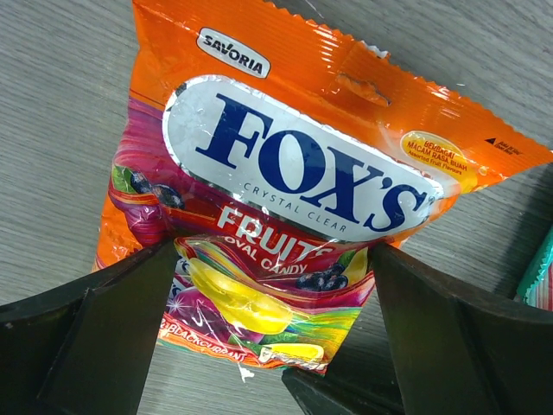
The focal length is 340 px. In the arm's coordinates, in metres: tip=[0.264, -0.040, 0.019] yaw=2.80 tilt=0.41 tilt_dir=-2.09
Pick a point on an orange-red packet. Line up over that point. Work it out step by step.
Orange-red packet: at (281, 150)
Going straight down, the gripper lands at: (271, 247)
Offset right in the image ≈ 0.001 m
Offset up in the image ≈ 0.050 m
Image right, in the arm's axes = (cos(yaw), sin(yaw)) = (cos(2.80), sin(2.80)) = (-0.942, 0.335)
Image up, in the arm's axes = (-sin(yaw), cos(yaw)) = (-0.335, -0.942)
Move = offset right · image right + offset up · image up = 0.001 · (-0.942, 0.335) + 0.050 · (-0.335, -0.942) = (-0.018, -0.047) m
Goal = tip + move = (0.264, -0.040) + (-0.018, -0.047) = (0.246, -0.087) m
Distance to move = √((-0.018)² + (-0.047)²) = 0.050 m
Lined up to begin with (within 0.02 m)? 0.050 ≥ 0.02, so no
